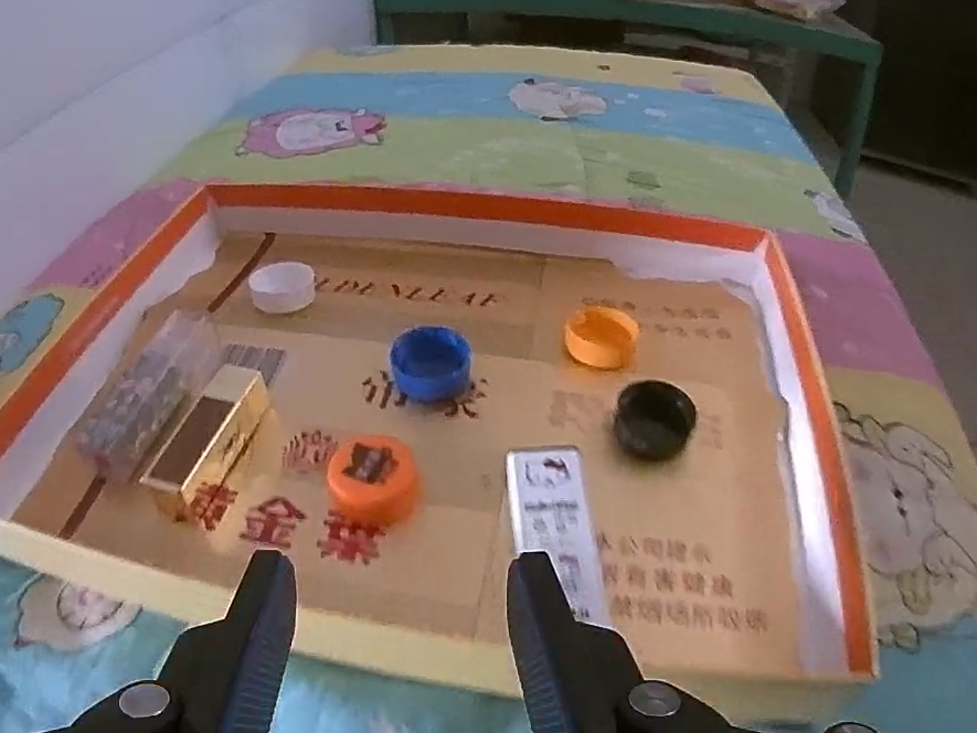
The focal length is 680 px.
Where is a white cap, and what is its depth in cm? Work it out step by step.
Position in the image: (284, 286)
Endpoints: (247, 288), (316, 288)
Span in the image = 316 - 247 = 69 px
Physical span: about 3.3 cm
Distance = focal length * physical span / span in the image = 680 * 3.3 / 69 = 32.5 cm
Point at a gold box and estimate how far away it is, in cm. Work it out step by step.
Position in the image: (210, 449)
Endpoints: (181, 419), (238, 462)
Span in the image = sqrt((238 - 181)^2 + (462 - 419)^2) = 71 px
Physical span: about 2.6 cm
Distance = focal length * physical span / span in the image = 680 * 2.6 / 71 = 24.9 cm
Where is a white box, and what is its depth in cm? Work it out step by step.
Position in the image: (558, 521)
Endpoints: (513, 547), (594, 532)
Span in the image = sqrt((594 - 513)^2 + (547 - 532)^2) = 82 px
Physical span: about 2.5 cm
Distance = focal length * physical span / span in the image = 680 * 2.5 / 82 = 20.7 cm
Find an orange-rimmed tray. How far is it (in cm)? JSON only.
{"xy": [798, 349], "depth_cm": 24.0}
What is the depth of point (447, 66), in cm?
60.6
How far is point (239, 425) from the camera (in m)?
0.244
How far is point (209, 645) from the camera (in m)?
0.091
